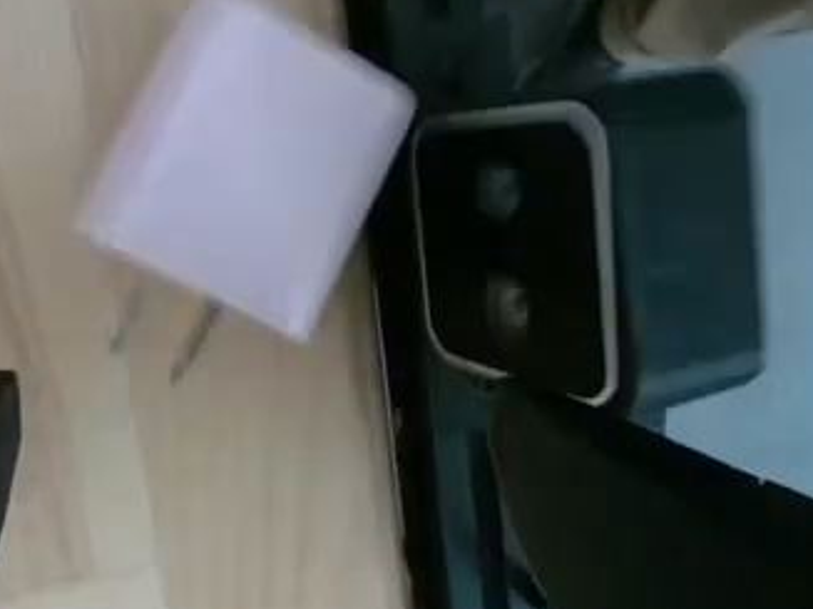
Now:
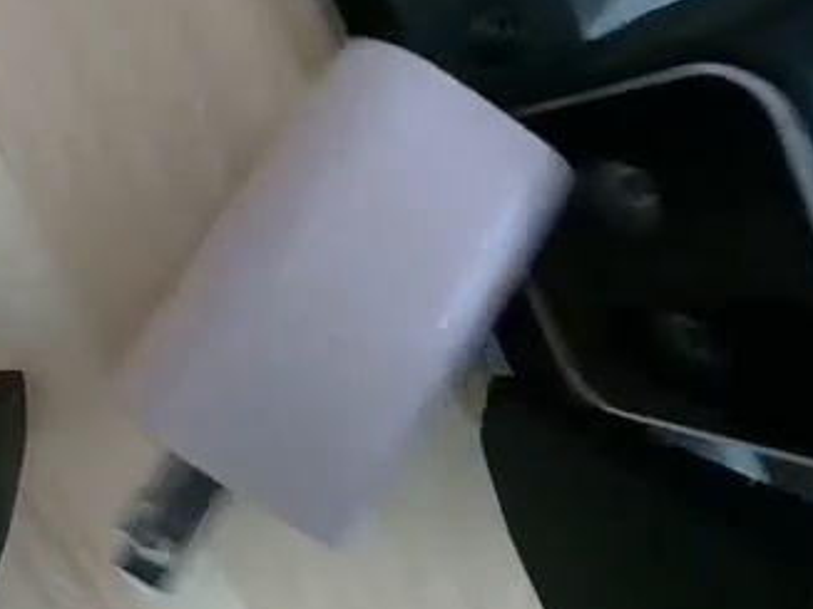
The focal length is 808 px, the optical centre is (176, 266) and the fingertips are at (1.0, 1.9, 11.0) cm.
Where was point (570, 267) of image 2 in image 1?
[448, 232]
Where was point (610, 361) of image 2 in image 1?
[459, 323]
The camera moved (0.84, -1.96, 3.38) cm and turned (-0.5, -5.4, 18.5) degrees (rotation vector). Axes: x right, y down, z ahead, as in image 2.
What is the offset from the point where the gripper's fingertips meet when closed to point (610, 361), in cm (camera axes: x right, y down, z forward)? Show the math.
Match in image 1: (459, 323)
Lens distortion: small
With the camera's turn undone = (459, 323) rotated by (0.5, 5.4, -18.5) degrees = (549, 209)
Disparity in y = 209 − 361 = -152 px
Pixels from centre = 209 − 266 = -57 px
Depth = (focal length × move down − pixels from centre × move ahead) ÷ disparity = (808 × (-1.96) − (-57) × 3.38) ÷ (-152) = (-1583.68 − (-192.66)) ÷ (-152) = -1391.02 ÷ (-152) = 9.2 cm
Right of the camera = (x − centre x) × depth ÷ focal length = (610 − 176) × 9.2 ÷ 808 = 4.9 cm
Down from the camera = (y − centre y) × depth ÷ focal length = (361 − 266) × 9.2 ÷ 808 = 1.1 cm
Offset = (right, down, depth) − fingertips = (4.9, 1.1, 9.2) − (1.0, 1.9, 11.0) = (3.9, -0.8, -1.8) cm
Between the fingers? maybe
